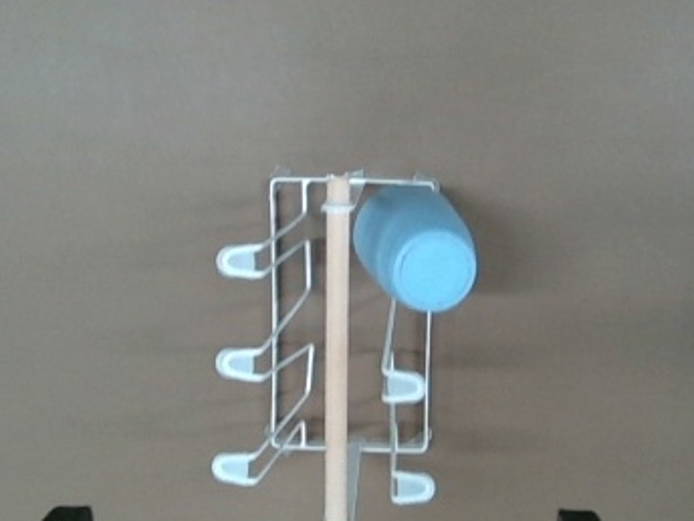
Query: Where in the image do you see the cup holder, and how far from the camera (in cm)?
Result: 333,376, 48.3 cm
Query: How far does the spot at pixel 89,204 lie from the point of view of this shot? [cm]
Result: 65.6 cm
